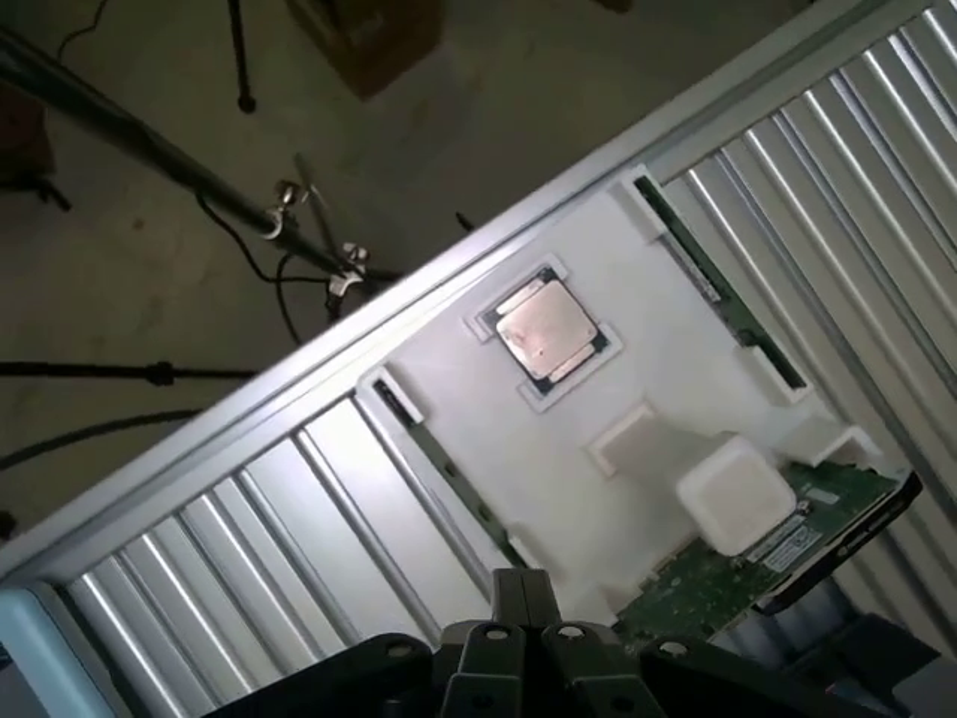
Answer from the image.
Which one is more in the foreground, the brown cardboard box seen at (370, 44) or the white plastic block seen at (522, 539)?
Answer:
the white plastic block
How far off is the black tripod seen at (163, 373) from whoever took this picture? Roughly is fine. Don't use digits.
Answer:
eighty-six centimetres
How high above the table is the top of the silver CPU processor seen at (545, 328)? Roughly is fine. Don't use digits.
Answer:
two centimetres
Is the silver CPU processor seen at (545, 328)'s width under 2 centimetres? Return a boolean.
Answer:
false
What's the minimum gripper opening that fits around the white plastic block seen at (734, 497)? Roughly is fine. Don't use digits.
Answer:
three centimetres
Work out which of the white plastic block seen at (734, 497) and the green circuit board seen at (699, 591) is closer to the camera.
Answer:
the white plastic block
